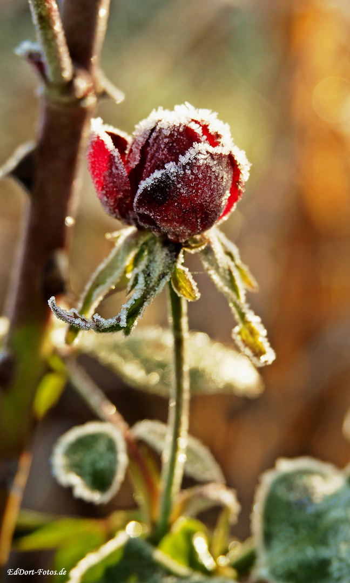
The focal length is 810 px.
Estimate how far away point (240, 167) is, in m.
0.137
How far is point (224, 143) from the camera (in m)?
0.134
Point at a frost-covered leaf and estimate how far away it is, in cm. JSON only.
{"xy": [158, 360], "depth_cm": 19.5}
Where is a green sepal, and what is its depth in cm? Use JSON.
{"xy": [234, 293], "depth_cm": 14.1}
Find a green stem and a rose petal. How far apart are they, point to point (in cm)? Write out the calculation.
Green stem: at (176, 414), depth ≈ 15.5 cm
Rose petal: at (110, 170), depth ≈ 13.7 cm
Difference in the image plane ≈ 4.5 cm
Depth difference = 15.5 - 13.7 = 1.8 cm
Straight-line distance = √(difference in the image plane² + depth difference²) = √(4.5² + 1.8²) = 4.8 cm
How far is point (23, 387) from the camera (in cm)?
17.6
